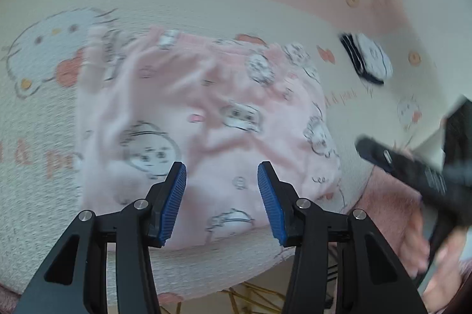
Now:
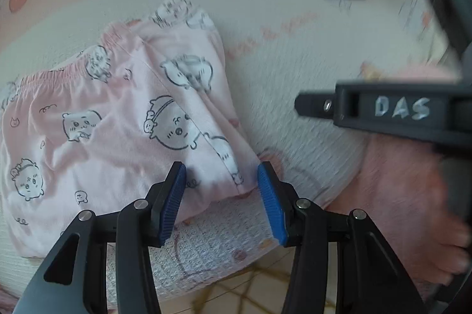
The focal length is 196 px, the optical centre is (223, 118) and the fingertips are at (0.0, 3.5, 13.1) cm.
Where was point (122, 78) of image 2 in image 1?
[280, 94]
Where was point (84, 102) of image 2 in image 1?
[246, 97]
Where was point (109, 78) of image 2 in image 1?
[267, 87]
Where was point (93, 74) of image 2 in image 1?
[253, 76]
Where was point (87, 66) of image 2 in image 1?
[246, 65]
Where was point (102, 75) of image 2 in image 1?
[262, 82]
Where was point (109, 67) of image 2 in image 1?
[273, 80]
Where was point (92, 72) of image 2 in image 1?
[251, 73]
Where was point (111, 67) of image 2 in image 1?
[274, 80]
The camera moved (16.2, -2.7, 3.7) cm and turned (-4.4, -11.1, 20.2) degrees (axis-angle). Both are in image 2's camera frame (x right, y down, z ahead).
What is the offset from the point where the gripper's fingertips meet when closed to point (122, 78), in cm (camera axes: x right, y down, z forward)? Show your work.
Same point in image 1: (280, 94)
Lens distortion: too large to triangulate
Depth: about 14.2 cm
Right of the camera: about -8.3 cm
Down from the camera: about -3.2 cm
From the fingertips = (right, down, depth) - fingertips = (-8.3, -3.2, 14.2) - (0.0, 3.5, 13.1) = (-8.3, -6.7, 1.1) cm
Would closing now pinch that exact spot? no
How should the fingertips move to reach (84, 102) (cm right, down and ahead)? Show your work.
Same point in image 1: (246, 97)
Lens distortion: too large to triangulate
Depth: about 13.8 cm
Right of the camera: about -12.1 cm
Down from the camera: about -1.4 cm
From the fingertips = (right, down, depth) - fingertips = (-12.1, -1.4, 13.8) - (0.0, 3.5, 13.1) = (-12.1, -4.9, 0.7) cm
Would closing now pinch that exact spot? no
